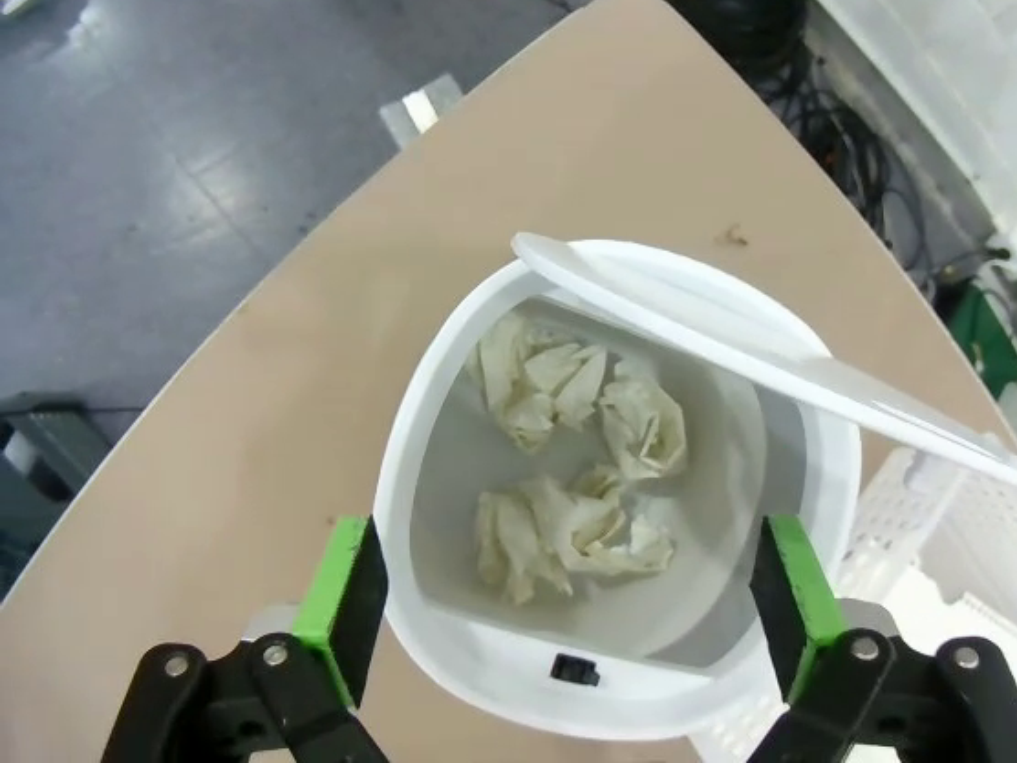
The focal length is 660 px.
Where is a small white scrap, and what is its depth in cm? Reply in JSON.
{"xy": [644, 432], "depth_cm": 28.4}
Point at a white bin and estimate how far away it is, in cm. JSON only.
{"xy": [778, 429], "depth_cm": 22.0}
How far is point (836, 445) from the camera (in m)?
0.187
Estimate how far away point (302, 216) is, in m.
1.119
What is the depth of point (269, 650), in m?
0.087
